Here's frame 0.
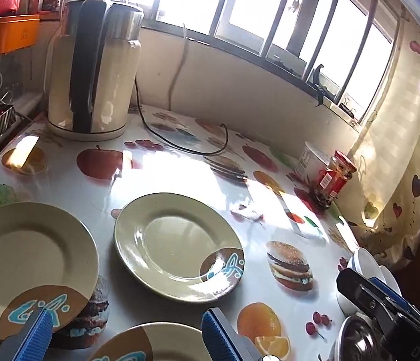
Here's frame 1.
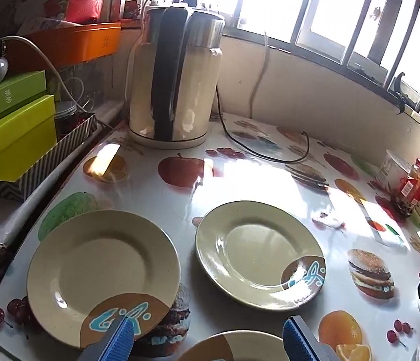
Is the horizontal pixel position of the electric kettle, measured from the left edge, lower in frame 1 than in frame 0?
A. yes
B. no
B
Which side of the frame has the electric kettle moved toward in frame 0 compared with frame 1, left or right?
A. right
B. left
B
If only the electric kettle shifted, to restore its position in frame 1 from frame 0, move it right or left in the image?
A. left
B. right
B
